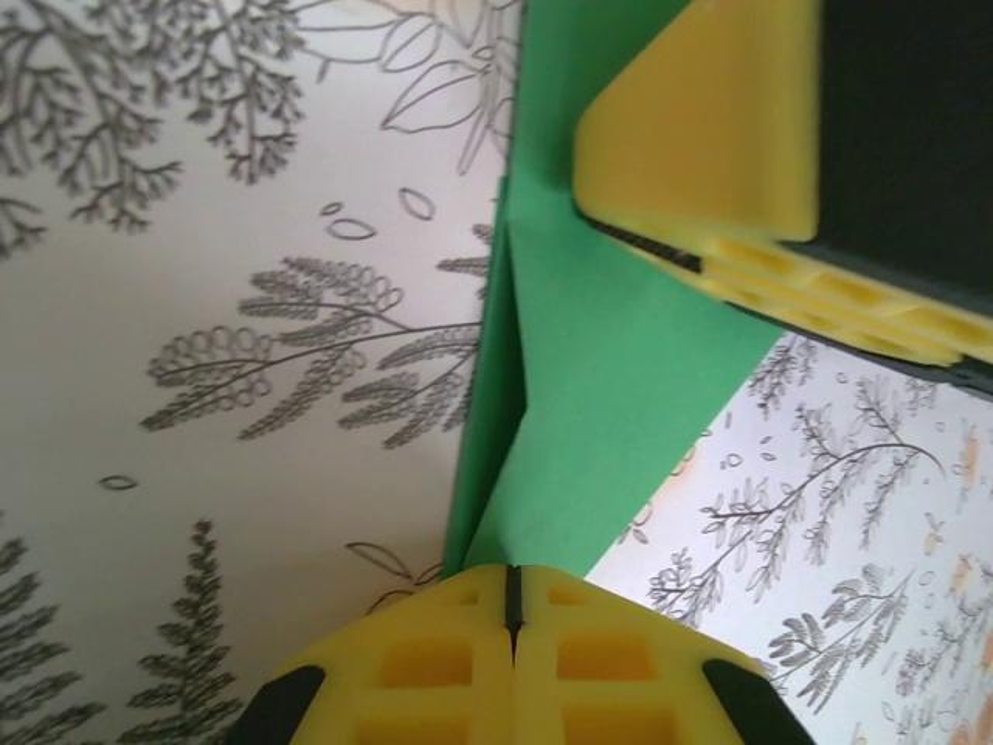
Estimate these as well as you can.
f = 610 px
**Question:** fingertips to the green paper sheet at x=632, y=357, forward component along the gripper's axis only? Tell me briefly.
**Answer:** 30 millimeters from the fingertips.

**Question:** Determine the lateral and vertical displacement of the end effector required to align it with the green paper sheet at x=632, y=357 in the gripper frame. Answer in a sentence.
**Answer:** It's 22 millimeters to the right and 27 millimeters up in the gripper's frame.

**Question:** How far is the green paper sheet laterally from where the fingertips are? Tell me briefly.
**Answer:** My estimate is 22 millimeters to the right.

